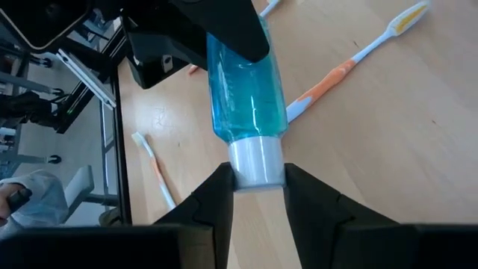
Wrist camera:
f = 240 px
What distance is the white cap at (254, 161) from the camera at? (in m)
Its depth is about 0.094 meters.
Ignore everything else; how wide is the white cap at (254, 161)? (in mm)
Somewhere near 21 millimeters.
